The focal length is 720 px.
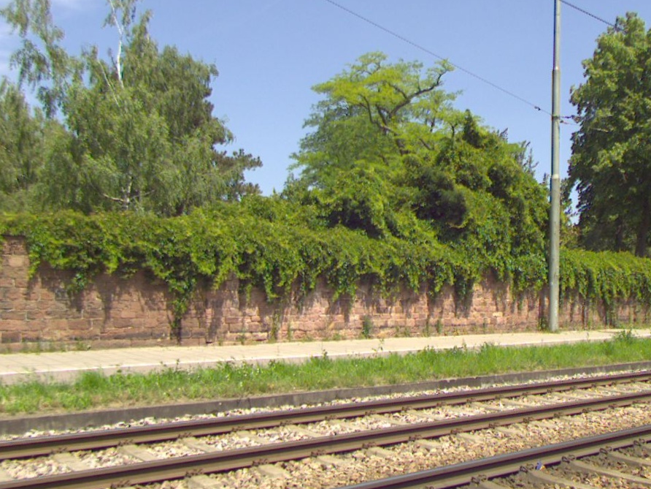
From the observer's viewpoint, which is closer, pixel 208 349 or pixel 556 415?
pixel 556 415

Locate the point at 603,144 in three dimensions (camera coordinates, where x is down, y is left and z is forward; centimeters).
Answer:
(-519, -1506, 3880)

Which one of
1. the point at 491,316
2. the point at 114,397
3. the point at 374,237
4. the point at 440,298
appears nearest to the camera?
the point at 114,397

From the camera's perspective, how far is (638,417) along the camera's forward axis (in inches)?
349

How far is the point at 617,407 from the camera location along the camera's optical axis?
969 cm

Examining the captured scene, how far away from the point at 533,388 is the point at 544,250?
513 inches

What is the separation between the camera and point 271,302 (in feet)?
53.6

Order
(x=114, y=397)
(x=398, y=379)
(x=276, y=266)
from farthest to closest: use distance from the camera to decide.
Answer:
(x=276, y=266) → (x=398, y=379) → (x=114, y=397)

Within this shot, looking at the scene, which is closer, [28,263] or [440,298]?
[28,263]

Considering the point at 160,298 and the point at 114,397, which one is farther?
the point at 160,298

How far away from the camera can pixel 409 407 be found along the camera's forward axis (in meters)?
9.49

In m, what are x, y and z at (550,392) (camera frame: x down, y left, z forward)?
(2.28, -3.63, 11.36)

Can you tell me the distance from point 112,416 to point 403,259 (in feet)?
38.2

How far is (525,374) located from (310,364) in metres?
3.91

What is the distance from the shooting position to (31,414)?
7.65 meters

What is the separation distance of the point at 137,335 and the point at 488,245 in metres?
11.1

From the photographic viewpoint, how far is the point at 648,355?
14936 mm

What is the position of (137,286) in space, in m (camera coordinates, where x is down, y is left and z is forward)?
(0.80, 3.69, 14.51)

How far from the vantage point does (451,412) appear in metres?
9.39

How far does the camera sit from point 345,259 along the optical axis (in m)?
17.4

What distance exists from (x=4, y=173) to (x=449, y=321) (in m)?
27.9

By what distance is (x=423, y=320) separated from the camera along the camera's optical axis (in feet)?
64.3

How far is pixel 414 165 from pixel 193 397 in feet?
46.3
